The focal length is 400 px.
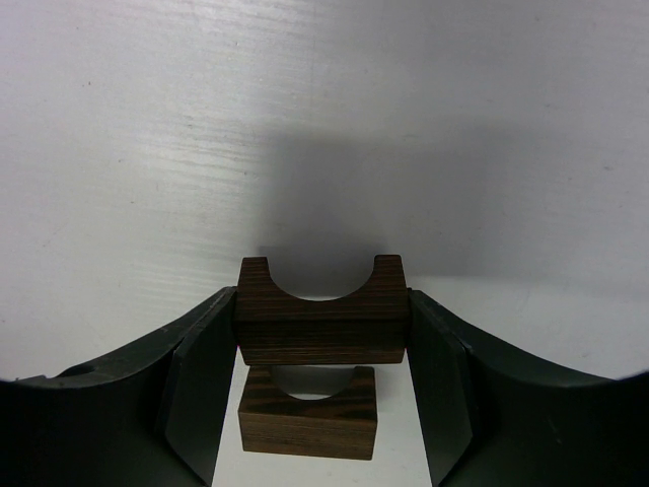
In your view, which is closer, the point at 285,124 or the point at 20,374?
the point at 285,124

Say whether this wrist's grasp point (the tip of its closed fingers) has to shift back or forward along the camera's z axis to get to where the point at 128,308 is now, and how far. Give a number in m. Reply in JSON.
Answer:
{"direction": "forward", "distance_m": 0.032}

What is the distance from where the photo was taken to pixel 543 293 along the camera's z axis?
16.3 centimetres

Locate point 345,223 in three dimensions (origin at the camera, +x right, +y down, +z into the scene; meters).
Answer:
(0.009, -0.007, 0.152)

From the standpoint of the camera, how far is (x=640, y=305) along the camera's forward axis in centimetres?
16.3

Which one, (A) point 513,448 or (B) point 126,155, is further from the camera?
(B) point 126,155

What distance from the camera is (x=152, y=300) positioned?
0.581 feet

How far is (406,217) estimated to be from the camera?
0.149 m

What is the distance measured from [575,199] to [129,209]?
0.165 metres

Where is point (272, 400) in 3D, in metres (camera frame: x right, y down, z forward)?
(-0.021, 0.068, 0.171)

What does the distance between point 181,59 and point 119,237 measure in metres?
0.077

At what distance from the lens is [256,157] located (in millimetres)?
140

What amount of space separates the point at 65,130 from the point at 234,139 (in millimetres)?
61

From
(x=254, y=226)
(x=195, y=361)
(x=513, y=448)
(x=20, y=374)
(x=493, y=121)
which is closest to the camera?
(x=513, y=448)

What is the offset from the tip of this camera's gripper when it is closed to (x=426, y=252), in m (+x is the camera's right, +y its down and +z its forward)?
(0.041, -0.017, 0.007)

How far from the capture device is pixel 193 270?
0.167 m

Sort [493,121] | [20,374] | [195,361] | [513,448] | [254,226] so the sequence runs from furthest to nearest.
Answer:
[20,374] → [254,226] → [493,121] → [195,361] → [513,448]

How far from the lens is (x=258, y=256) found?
0.530 feet

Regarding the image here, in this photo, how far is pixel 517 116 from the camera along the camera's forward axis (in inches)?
5.03

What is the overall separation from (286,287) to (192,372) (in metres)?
0.077

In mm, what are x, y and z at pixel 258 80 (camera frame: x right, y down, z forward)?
(-20, -51, 127)

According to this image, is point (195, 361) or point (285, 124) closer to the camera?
point (195, 361)

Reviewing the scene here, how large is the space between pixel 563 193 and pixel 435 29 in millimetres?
73

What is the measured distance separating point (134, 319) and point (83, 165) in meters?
0.074

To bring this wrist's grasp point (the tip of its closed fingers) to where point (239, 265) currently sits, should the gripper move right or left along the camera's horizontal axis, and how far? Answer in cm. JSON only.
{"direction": "left", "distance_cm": 3.3}

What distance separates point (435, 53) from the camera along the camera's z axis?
0.120 meters

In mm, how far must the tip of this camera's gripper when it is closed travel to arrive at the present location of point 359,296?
17
